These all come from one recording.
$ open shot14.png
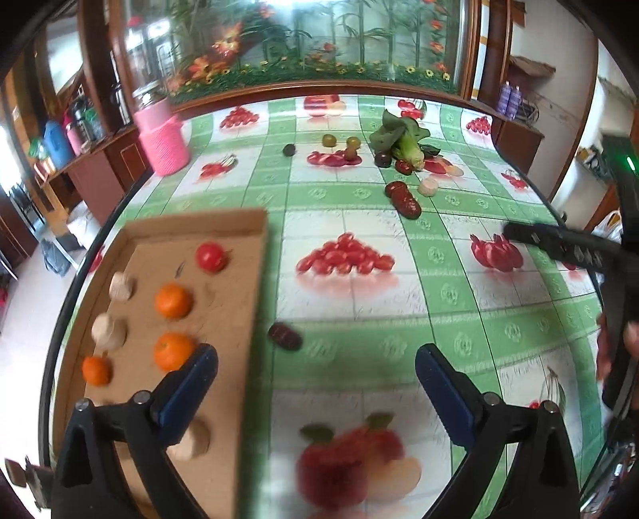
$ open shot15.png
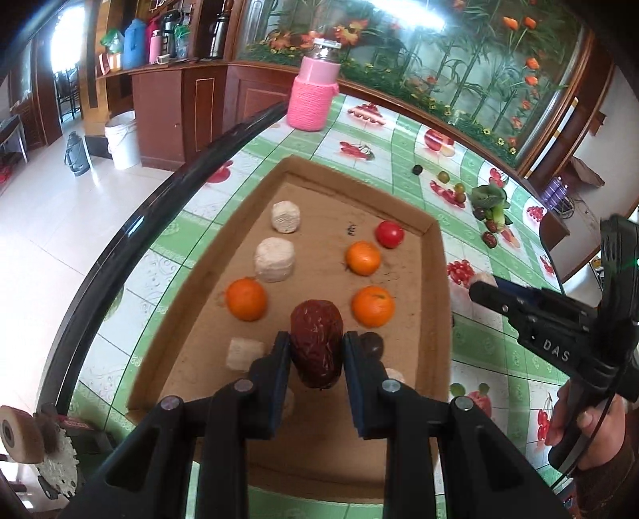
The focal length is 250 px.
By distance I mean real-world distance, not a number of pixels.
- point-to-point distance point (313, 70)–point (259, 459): 19.6 in
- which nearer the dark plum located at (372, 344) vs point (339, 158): the dark plum located at (372, 344)
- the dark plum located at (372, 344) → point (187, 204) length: 9.1 in
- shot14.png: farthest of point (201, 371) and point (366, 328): point (366, 328)
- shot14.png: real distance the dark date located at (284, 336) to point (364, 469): 4.6 in
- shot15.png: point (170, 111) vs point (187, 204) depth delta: 28.5 in
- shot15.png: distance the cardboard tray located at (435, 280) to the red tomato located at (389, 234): 2.7 in
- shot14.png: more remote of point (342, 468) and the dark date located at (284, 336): the dark date located at (284, 336)
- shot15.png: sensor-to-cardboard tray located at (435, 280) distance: 9.2 in
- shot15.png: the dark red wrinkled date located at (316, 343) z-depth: 4.1 in
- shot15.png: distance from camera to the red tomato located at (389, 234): 9.9 in
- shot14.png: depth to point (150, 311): 8.0 in
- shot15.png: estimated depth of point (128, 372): 5.3 in
